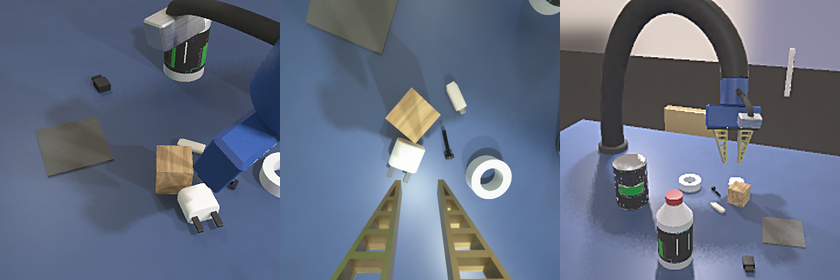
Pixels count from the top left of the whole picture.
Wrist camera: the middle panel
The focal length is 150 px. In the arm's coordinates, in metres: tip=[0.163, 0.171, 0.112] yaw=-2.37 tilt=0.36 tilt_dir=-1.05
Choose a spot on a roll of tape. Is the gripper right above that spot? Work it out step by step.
Roll of tape: pixel (495, 183)
Where the gripper would land: (415, 168)
Error right in the picture ≈ 0.113 m
Error up in the picture ≈ -0.033 m
Picture right, in the arm's axes = (cos(yaw), sin(yaw)) = (cos(-2.37), sin(-2.37)) = (-0.717, -0.697)
Picture up, in the arm's axes = (-sin(yaw), cos(yaw)) = (0.697, -0.717)
Move = error right × picture right + error up × picture up = 0.113 × (-0.717, -0.697) + (-0.033) × (0.697, -0.717) = (-0.104, -0.055) m
New position = tip + move = (0.163, 0.171) + (-0.104, -0.055) = (0.059, 0.116) m
Distance to move = √((-0.104)² + (-0.055)²) = 0.118 m
Lined up (within 0.02 m)? 0.118 ≥ 0.02, so no
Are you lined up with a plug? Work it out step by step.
Plug: pixel (405, 157)
Where the gripper would land: (415, 168)
Error right in the picture ≈ -0.011 m
Error up in the picture ≈ 0.015 m
Picture right, in the arm's axes = (cos(yaw), sin(yaw)) = (cos(-2.37), sin(-2.37)) = (-0.717, -0.697)
Picture up, in the arm's axes = (-sin(yaw), cos(yaw)) = (0.697, -0.717)
Move = error right × picture right + error up × picture up = -0.011 × (-0.717, -0.697) + 0.015 × (0.697, -0.717) = (0.018, -0.003) m
New position = tip + move = (0.163, 0.171) + (0.018, -0.003) = (0.181, 0.168) m
Distance to move = √(0.018² + (-0.003)²) = 0.018 m
Lined up (within 0.02 m)? 0.018 < 0.02, so yes
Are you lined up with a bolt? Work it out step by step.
Bolt: pixel (447, 147)
Where the gripper would land: (415, 168)
Error right in the picture ≈ 0.044 m
Error up in the picture ≈ 0.020 m
Picture right, in the arm's axes = (cos(yaw), sin(yaw)) = (cos(-2.37), sin(-2.37)) = (-0.717, -0.697)
Picture up, in the arm's axes = (-sin(yaw), cos(yaw)) = (0.697, -0.717)
Move = error right × picture right + error up × picture up = 0.044 × (-0.717, -0.697) + 0.020 × (0.697, -0.717) = (-0.018, -0.045) m
New position = tip + move = (0.163, 0.171) + (-0.018, -0.045) = (0.145, 0.126) m
Distance to move = √((-0.018)² + (-0.045)²) = 0.048 m
Lined up (within 0.02 m)? 0.048 ≥ 0.02, so no
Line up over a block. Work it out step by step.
Block: pixel (413, 115)
Where the gripper would land: (415, 168)
Error right in the picture ≈ -0.002 m
Error up in the picture ≈ 0.062 m
Picture right, in the arm's axes = (cos(yaw), sin(yaw)) = (cos(-2.37), sin(-2.37)) = (-0.717, -0.697)
Picture up, in the arm's axes = (-sin(yaw), cos(yaw)) = (0.697, -0.717)
Move = error right × picture right + error up × picture up = -0.002 × (-0.717, -0.697) + 0.062 × (0.697, -0.717) = (0.045, -0.043) m
New position = tip + move = (0.163, 0.171) + (0.045, -0.043) = (0.208, 0.128) m
Distance to move = √(0.045² + (-0.043)²) = 0.062 m
Already lined up (within 0.02 m)? 0.062 ≥ 0.02, so no
